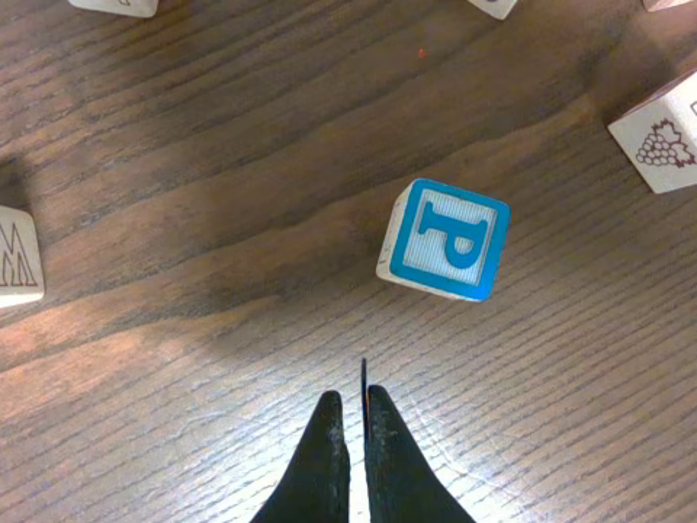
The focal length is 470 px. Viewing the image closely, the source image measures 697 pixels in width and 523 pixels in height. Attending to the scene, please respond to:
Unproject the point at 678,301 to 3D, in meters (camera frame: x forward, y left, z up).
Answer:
(0.169, -0.119, -0.014)

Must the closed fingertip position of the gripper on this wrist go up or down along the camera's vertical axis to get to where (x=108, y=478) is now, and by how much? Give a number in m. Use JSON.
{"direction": "down", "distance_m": 0.037}

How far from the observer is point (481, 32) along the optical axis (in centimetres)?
17.1

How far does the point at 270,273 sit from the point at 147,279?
0.042m

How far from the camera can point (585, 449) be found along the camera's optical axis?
0.538 feet

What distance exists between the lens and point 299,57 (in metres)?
0.167

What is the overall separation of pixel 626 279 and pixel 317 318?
11.1 centimetres

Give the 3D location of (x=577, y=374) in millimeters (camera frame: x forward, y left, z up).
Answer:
(165, -80, -39)

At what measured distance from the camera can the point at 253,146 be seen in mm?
164

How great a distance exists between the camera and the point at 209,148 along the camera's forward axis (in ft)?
0.534

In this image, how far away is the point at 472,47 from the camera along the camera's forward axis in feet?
0.560

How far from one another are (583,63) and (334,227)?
0.362ft

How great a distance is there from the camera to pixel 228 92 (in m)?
0.164

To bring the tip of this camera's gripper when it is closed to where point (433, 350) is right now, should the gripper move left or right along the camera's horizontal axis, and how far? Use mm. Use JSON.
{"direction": "right", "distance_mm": 30}

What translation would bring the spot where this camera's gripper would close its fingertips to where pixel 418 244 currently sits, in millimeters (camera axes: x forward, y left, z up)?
(38, -21, 39)

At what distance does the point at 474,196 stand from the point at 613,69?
9.0 centimetres

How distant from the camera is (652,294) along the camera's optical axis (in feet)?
0.554

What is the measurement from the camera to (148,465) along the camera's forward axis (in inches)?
6.11

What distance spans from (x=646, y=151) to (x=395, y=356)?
0.361ft

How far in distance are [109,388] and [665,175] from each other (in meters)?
0.200

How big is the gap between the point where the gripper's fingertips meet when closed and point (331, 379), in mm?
66

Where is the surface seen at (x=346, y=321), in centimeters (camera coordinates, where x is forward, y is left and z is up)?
(16.2, 0.1, -2.1)
